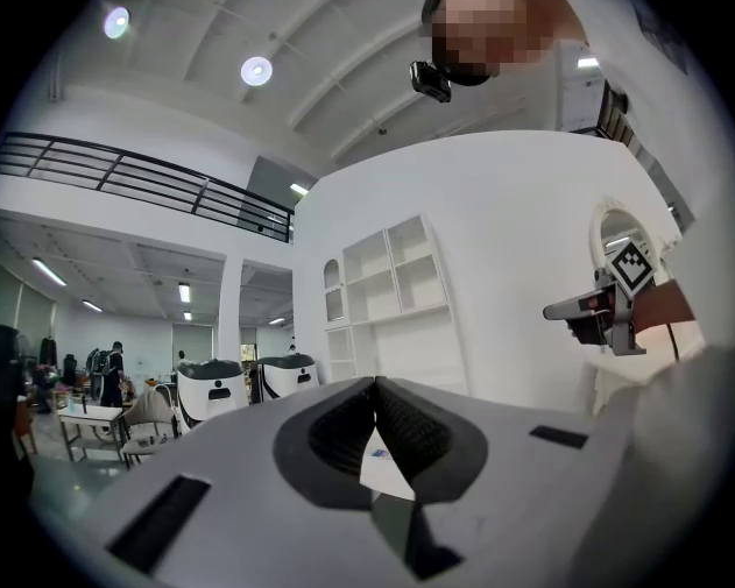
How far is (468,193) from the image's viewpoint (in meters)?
1.13

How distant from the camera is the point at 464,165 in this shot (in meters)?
1.16

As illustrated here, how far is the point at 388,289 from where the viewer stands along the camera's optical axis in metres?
1.42

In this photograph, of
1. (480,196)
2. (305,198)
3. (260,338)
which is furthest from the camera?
(260,338)

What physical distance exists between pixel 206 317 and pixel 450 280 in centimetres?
679.6

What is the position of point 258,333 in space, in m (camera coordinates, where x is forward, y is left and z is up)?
(5.702, 3.939, -1.434)

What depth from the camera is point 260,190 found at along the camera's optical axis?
12.014 feet

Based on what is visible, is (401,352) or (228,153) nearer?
(401,352)

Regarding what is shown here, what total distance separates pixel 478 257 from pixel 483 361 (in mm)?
689

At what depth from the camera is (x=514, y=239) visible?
0.93 metres

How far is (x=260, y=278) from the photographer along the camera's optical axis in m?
2.97

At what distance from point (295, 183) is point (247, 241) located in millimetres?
2884

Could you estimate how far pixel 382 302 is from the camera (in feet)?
4.72

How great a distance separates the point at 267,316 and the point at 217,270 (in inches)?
131.07

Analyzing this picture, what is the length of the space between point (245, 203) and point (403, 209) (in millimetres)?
2495

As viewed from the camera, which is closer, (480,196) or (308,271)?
(480,196)

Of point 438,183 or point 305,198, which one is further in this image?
point 305,198

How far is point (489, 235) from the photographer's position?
3.374 ft

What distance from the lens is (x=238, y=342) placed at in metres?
1.76

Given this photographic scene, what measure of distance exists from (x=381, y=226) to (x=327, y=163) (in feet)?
12.93

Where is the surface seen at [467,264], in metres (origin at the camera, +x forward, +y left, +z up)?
(1.108, -0.690, 0.200)

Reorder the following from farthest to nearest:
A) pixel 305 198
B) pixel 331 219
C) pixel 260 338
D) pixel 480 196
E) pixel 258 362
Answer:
pixel 260 338, pixel 305 198, pixel 331 219, pixel 258 362, pixel 480 196

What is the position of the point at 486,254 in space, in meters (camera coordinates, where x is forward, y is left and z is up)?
(1.038, -0.799, 0.266)
